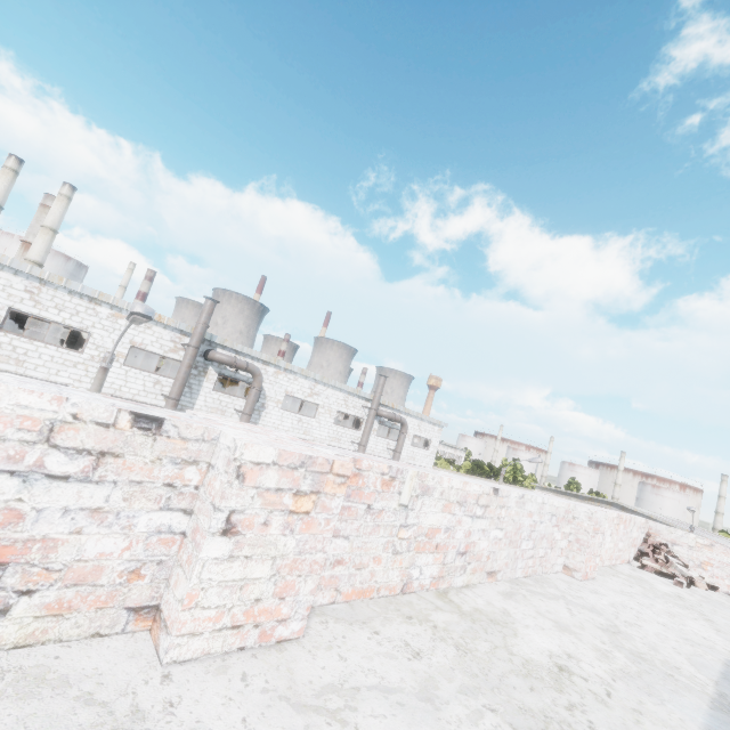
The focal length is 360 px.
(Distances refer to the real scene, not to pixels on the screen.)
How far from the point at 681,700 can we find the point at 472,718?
165cm

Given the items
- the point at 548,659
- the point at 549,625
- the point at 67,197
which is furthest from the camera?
the point at 67,197

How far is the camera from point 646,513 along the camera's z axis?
1395 inches

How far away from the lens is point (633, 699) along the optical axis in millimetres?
1987

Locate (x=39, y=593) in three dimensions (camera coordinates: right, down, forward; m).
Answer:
(-1.06, 0.74, 1.19)

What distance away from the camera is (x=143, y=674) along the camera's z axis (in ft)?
3.98

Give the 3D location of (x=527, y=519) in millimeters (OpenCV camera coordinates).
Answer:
(1589, 1511, 3568)

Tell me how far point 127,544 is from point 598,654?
293 centimetres

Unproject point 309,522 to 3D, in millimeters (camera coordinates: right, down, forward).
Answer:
(-246, 703, 1624)

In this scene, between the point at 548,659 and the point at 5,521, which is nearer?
the point at 5,521

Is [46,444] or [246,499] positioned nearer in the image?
[46,444]

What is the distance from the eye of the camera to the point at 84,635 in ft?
4.20

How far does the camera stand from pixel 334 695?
1.38 meters

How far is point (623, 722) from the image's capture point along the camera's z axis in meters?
1.75

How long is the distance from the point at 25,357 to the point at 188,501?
19.6 m

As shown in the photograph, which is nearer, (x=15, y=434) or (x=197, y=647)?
(x=15, y=434)

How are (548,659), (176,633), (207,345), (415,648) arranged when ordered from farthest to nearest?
(207,345) → (548,659) → (415,648) → (176,633)

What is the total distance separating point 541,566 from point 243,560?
3666 mm

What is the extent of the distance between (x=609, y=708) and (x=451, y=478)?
4.47ft

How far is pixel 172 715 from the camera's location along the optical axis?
110 cm

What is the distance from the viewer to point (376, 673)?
157 cm

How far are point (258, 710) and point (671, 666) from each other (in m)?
3.02

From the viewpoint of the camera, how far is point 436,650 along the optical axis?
188cm
